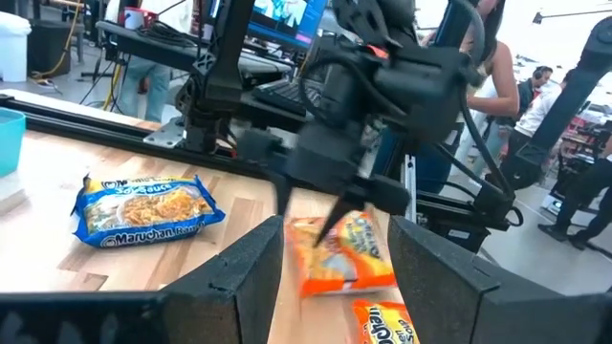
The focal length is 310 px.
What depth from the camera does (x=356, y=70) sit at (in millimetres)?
284

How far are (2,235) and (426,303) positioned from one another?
14.64 inches

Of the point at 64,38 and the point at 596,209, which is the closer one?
the point at 596,209

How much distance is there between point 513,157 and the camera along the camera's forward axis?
60.3cm

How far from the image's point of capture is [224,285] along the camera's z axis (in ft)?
0.198

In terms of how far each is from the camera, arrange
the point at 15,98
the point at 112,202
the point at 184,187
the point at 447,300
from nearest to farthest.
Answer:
the point at 447,300 → the point at 112,202 → the point at 184,187 → the point at 15,98

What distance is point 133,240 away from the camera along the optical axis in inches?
12.15

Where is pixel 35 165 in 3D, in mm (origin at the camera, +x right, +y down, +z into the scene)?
(-354, -12, 397)

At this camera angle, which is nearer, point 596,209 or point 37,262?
point 37,262

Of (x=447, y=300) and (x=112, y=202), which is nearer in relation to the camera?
(x=447, y=300)

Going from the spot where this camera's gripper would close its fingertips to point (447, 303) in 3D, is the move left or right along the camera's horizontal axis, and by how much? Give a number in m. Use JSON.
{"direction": "right", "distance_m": 0.021}

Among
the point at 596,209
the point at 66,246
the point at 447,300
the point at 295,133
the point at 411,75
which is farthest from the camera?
the point at 596,209

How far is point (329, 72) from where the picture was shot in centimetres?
30.1

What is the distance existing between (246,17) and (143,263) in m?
0.365

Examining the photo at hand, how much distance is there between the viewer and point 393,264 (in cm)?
10.0

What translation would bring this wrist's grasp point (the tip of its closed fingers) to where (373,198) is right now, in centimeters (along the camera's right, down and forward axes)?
(5.3, 0.4, 19.4)

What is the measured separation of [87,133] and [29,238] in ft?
0.874

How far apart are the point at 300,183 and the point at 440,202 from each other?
0.302 meters

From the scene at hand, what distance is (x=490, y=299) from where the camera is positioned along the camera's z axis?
56 millimetres

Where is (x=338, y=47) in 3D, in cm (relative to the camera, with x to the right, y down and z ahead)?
(3.0, -12.7, 30.6)

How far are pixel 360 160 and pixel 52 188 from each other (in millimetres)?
363

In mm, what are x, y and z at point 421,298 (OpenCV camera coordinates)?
(30, 33, 82)

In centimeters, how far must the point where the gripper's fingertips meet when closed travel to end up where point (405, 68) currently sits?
19.9

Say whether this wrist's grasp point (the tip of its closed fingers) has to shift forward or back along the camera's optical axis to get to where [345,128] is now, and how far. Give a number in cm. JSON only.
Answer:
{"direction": "forward", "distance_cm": 18.1}

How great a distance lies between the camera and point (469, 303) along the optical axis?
61 mm

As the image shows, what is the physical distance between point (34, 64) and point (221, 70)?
3.947 metres

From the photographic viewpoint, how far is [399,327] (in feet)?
0.858
